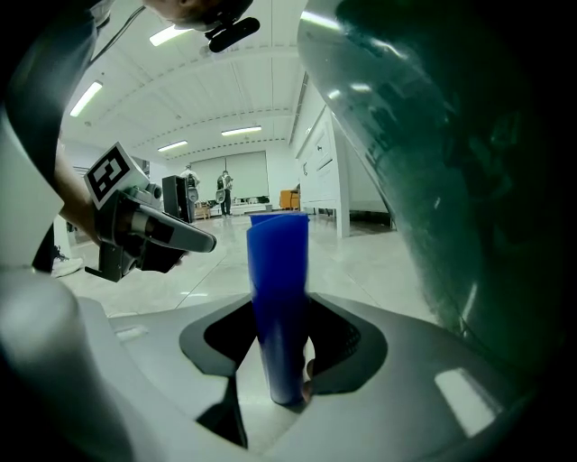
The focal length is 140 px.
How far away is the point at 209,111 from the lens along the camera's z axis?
8.336 ft

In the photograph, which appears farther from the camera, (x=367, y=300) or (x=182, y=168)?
(x=182, y=168)

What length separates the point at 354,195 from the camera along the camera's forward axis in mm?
676

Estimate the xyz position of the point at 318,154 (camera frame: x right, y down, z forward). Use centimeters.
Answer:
(21.1, -49.9, 83.6)

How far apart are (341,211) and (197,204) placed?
5668 millimetres

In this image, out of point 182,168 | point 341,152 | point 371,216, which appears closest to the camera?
point 341,152

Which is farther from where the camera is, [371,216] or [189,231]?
[371,216]

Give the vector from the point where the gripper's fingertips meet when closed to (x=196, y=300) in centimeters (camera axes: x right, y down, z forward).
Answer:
(-19.4, 10.5, 14.6)

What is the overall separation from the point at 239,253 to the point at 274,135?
16.644 feet

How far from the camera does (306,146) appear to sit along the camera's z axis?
1.06m

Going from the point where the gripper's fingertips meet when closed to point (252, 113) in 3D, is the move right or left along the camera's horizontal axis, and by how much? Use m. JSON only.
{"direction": "left", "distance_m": 0.904}

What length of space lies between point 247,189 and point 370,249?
5018mm

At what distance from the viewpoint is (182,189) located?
243.3 centimetres

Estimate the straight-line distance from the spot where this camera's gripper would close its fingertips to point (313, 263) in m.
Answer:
0.32

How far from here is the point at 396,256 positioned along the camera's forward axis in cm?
37.5

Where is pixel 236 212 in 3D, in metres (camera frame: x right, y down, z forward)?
(-1.918, -0.637, 4.984)

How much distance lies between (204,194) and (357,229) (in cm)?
563.5

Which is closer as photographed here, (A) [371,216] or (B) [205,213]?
(A) [371,216]

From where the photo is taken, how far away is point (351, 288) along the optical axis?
0.865ft

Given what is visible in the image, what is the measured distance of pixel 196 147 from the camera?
410.7cm

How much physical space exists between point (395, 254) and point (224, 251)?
700 mm

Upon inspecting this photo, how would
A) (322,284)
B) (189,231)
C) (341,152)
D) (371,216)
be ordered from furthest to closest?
(371,216) > (341,152) > (322,284) > (189,231)

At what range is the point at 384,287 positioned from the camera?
0.794 feet

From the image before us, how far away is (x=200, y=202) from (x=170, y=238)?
5836 millimetres

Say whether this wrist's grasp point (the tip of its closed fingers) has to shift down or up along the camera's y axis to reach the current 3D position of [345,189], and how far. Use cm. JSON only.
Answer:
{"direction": "up", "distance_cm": 25.3}

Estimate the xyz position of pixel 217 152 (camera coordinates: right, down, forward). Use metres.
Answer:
(-2.668, -2.969, 4.512)

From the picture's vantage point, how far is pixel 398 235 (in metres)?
0.61
